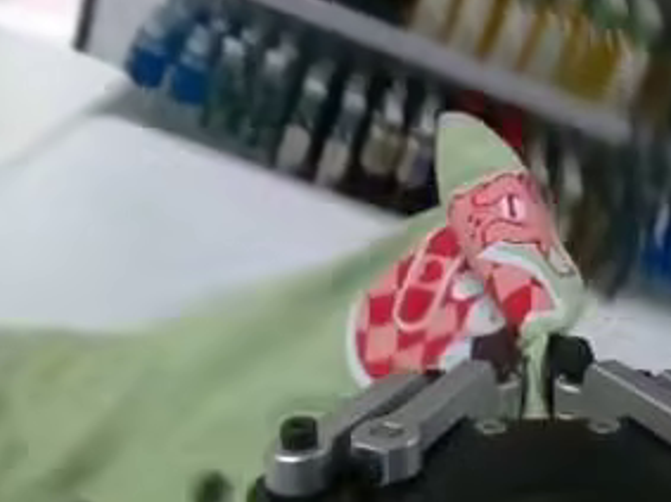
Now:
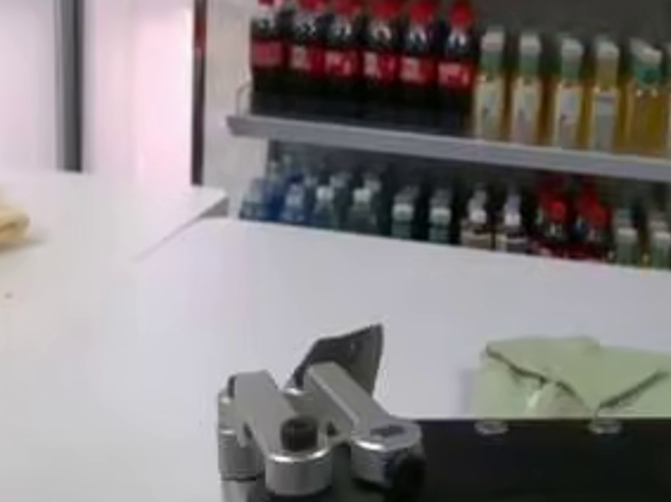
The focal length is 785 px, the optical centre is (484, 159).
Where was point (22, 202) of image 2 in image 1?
out of view
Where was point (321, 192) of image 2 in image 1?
[229, 45]
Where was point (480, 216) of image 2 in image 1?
[395, 115]
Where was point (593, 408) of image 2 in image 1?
out of view
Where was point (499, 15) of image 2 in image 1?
out of view
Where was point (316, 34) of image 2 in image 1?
out of view
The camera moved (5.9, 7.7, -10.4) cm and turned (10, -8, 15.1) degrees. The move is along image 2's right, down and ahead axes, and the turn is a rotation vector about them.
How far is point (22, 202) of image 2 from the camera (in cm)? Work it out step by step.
Match in image 1: out of view, so can't triangulate
Estimated depth: about 67.5 cm
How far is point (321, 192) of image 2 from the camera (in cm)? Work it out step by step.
Match in image 1: (229, 45)
Lens distortion: small
Without the rotation = (229, 45) rotated by (-10, 8, -15.1) degrees = (343, 237)
Shift in y = 237 - 192 = 45 px
Pixels from centre = 237 - 159 = 78 px
Depth = (focal length * move down - pixels from centre * move ahead) / shift = (785 * 7.7 - 78 * (-10.4)) / 45 = (6044.5 - (-811.2)) / 45 = 6855.7 / 45 = 152.3 cm
